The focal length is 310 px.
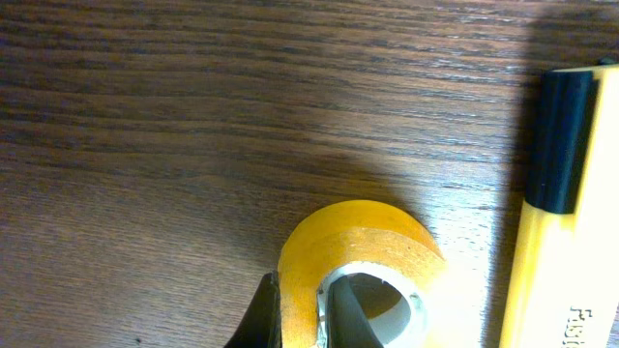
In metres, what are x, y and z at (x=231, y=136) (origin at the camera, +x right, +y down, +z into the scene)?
(-0.022, -0.010, 0.091)

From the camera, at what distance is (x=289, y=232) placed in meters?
0.10

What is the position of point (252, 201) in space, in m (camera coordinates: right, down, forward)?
(-0.017, 0.009, 0.097)

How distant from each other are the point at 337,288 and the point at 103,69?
88 mm

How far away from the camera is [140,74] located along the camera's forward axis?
8.7 centimetres

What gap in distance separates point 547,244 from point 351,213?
4.9cm

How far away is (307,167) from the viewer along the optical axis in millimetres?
92

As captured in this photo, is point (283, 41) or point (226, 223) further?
point (226, 223)

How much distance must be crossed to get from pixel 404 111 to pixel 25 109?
4.38 inches

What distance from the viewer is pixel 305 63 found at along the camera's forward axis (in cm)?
8.2

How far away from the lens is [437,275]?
0.269 feet

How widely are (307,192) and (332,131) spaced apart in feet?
0.07

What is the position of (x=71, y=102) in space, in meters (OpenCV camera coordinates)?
(-0.069, -0.021, 0.092)

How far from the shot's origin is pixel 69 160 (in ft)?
0.32

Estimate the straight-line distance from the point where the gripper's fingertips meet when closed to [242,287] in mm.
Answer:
27

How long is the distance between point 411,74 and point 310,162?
3.6cm

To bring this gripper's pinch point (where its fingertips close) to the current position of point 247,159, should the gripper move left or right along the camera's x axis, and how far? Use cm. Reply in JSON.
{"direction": "left", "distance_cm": 1.7}

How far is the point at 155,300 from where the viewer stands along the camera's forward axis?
11.5 cm

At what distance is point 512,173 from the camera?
0.287 ft

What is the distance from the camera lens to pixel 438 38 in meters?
0.08

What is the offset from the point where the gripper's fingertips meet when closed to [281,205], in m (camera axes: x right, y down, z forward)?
(-0.007, -0.025, 0.002)

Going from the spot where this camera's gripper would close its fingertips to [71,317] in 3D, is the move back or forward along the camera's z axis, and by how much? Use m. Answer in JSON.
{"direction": "forward", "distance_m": 0.027}
